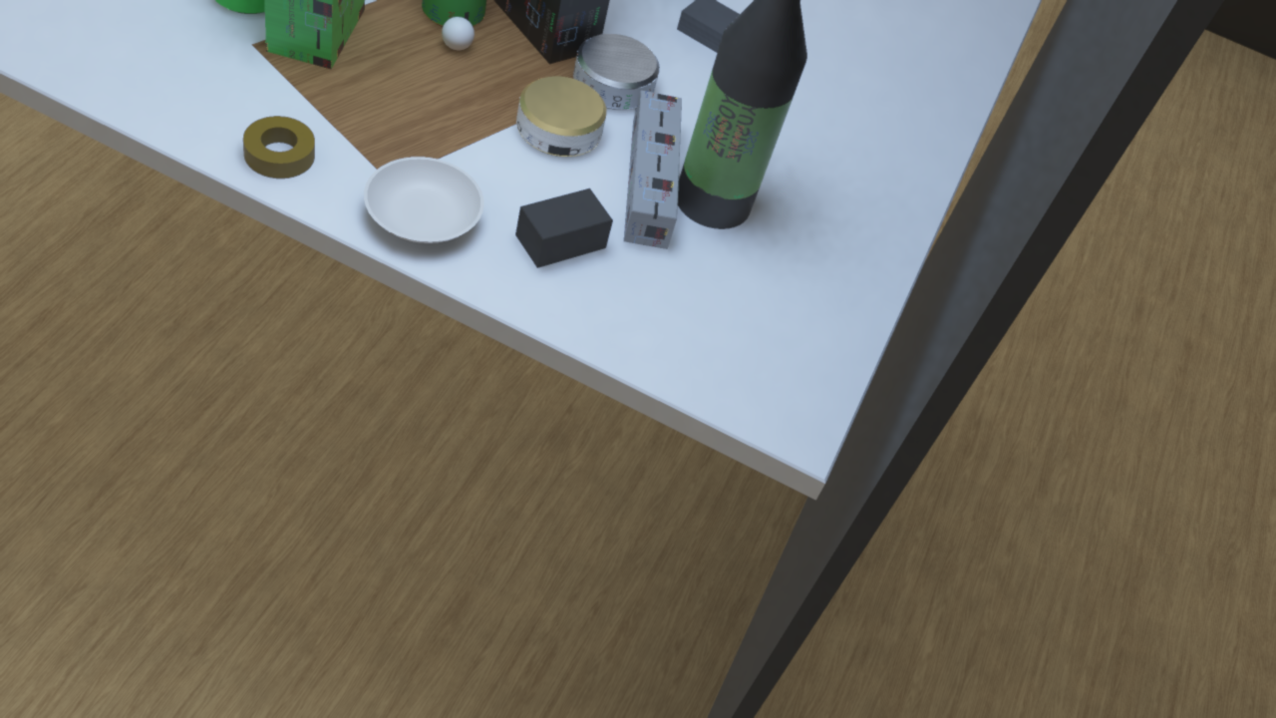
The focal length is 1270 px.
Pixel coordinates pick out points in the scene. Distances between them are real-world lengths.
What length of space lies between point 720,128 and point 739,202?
9.0 centimetres

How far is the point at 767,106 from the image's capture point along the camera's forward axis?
3.609 ft

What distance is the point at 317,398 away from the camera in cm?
210.5

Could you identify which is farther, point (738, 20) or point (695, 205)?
point (695, 205)

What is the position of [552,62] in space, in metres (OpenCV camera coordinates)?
(-0.088, -0.306, 1.317)

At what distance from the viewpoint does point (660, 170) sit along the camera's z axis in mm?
1189

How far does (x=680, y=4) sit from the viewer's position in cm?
143.0

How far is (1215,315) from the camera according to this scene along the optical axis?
2679 mm

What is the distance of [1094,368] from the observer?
98.76 inches

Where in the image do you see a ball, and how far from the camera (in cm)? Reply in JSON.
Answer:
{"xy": [458, 33], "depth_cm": 127.8}

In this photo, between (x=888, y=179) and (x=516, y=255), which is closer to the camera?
(x=516, y=255)

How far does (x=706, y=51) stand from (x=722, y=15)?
0.145 feet

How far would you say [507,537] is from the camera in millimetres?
2013

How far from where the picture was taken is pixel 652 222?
115.8 cm

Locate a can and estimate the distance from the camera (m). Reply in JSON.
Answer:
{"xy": [561, 116], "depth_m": 1.218}

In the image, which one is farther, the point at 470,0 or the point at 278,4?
the point at 470,0

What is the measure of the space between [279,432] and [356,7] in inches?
37.44

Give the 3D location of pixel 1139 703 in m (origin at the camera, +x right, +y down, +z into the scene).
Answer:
(0.807, 0.554, 2.051)

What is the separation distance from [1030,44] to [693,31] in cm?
206.0
